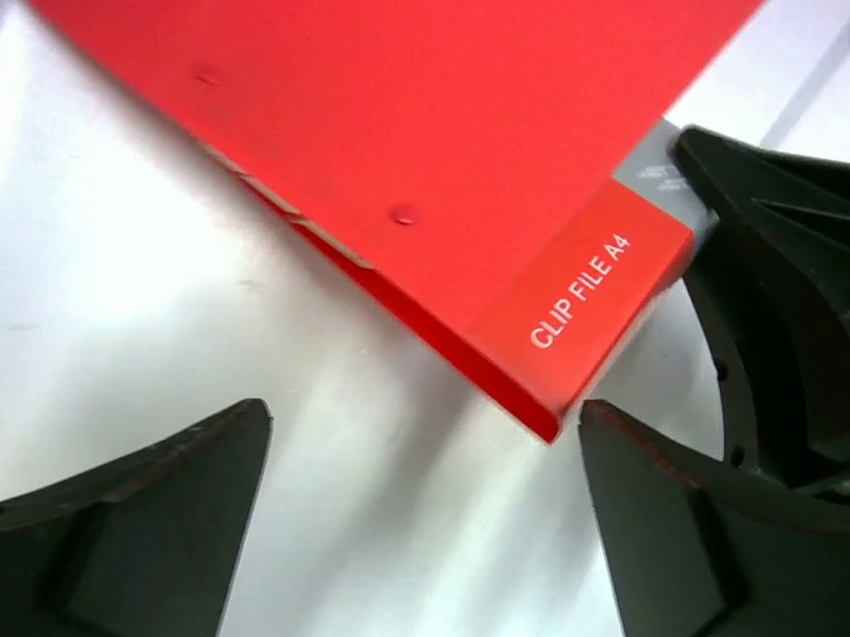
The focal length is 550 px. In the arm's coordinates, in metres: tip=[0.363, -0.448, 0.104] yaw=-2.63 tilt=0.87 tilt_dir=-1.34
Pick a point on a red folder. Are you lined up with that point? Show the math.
Red folder: at (442, 142)
Going straight down, the gripper lands at: (361, 368)
Offset right in the image ~ 0.016 m
Offset up in the image ~ 0.077 m
Image right, in the arm's axes = (cos(yaw), sin(yaw)) = (cos(-2.63), sin(-2.63)) = (-0.872, -0.490)
Image up, in the arm's axes = (-sin(yaw), cos(yaw)) = (0.490, -0.872)
Move = offset right * image right + offset up * image up = 0.016 * (-0.872, -0.490) + 0.077 * (0.490, -0.872) = (0.024, -0.075) m
Target = tip + move = (0.363, -0.448) + (0.024, -0.075) = (0.387, -0.523) m
Length of the move = sqrt(0.024**2 + (-0.075)**2) = 0.079 m
Lined up (within 0.02 m)? 0.079 >= 0.02, so no
